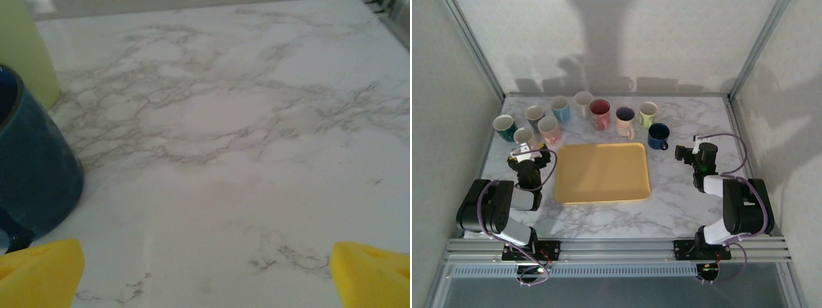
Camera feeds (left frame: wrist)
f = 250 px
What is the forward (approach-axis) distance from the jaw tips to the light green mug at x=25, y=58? Around 14 centimetres forward.
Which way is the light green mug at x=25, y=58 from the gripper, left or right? Looks like left.
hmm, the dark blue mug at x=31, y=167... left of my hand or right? My answer: left.
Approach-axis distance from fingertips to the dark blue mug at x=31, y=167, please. 5 centimetres along the approach axis.
